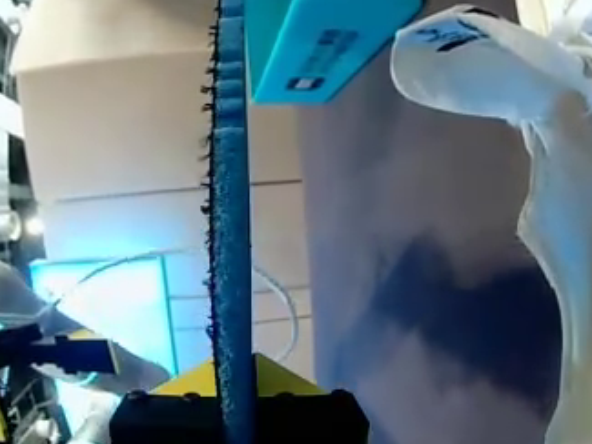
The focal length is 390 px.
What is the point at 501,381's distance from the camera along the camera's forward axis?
0.984 ft

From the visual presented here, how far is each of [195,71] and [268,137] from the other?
0.483 m

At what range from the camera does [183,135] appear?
1.721 meters

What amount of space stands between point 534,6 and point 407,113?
276 mm

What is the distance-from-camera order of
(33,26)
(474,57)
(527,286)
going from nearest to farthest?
1. (474,57)
2. (527,286)
3. (33,26)

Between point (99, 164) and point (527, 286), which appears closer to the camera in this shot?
point (527, 286)

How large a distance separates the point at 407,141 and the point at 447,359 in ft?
0.851

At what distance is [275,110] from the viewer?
1.799 m

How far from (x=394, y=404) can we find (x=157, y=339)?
1382 millimetres

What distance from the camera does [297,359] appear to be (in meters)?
1.998

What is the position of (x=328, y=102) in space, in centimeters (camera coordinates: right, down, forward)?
(6.4, -22.0, 68.8)

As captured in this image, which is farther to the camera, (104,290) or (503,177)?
(104,290)

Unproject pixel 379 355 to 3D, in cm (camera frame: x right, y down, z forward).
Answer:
(13.5, 20.7, 56.6)

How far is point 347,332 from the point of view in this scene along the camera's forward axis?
0.700 meters

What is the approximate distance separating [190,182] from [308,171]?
1130 millimetres

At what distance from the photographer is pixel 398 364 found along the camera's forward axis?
1.661 ft

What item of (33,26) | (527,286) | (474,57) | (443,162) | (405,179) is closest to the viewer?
(474,57)

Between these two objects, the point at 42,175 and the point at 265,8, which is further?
the point at 42,175

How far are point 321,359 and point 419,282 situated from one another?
492 millimetres

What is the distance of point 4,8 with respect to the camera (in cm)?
385.8

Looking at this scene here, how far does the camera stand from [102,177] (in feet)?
5.558

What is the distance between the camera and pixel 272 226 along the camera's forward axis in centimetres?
196.0

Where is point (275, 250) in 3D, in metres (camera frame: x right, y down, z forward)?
(-0.101, 0.144, 1.960)
